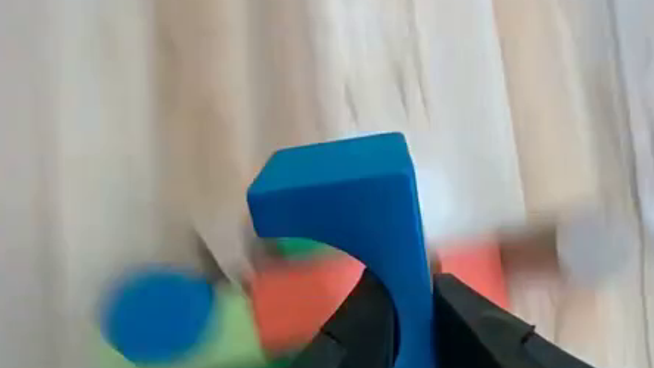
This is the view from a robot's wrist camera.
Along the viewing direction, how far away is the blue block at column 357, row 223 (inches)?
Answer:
3.3 in.
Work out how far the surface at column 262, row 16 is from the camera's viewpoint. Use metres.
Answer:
0.244 m.
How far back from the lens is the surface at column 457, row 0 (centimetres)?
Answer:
25.1 cm.
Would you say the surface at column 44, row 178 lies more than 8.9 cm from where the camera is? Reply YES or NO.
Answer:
YES.
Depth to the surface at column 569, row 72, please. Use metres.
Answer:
0.246 m.
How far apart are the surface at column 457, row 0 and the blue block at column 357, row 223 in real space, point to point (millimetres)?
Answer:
205 mm.
